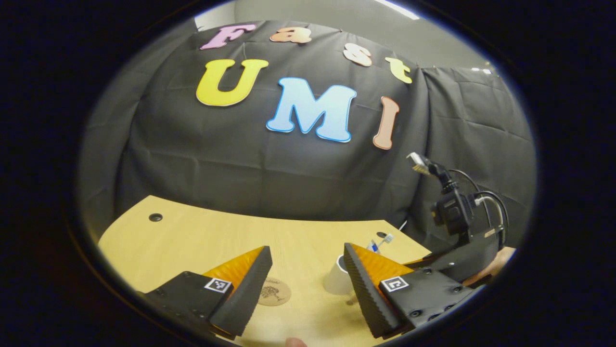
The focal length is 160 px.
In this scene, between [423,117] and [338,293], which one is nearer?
[338,293]

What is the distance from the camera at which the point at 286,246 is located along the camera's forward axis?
0.436m

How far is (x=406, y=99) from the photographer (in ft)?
2.687

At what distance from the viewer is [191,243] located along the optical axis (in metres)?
0.299

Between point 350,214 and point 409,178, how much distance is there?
1.725 ft

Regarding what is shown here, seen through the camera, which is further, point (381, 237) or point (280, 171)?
point (280, 171)

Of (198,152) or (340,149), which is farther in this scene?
(340,149)

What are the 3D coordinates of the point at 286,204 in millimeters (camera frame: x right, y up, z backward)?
(-113, -146, -783)

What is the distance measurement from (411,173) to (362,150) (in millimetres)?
460

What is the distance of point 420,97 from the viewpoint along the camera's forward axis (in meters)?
0.785

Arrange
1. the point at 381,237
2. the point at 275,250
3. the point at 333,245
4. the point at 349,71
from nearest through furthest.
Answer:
the point at 275,250 → the point at 333,245 → the point at 381,237 → the point at 349,71

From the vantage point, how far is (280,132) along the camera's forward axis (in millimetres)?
693

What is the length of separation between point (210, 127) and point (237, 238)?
1.895ft

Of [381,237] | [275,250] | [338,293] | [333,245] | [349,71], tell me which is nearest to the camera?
[338,293]

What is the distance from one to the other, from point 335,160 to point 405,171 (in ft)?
1.766

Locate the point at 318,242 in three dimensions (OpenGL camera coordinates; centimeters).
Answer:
(3.5, -24.5, -49.3)

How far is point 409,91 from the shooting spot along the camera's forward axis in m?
0.817

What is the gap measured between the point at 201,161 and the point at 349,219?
89.7 centimetres

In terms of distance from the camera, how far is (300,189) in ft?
2.568

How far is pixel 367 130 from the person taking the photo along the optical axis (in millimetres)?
775

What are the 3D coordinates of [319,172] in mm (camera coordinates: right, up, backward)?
(56, 40, -784)

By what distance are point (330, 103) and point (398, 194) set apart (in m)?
0.794

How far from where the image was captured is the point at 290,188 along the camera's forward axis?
0.769 m
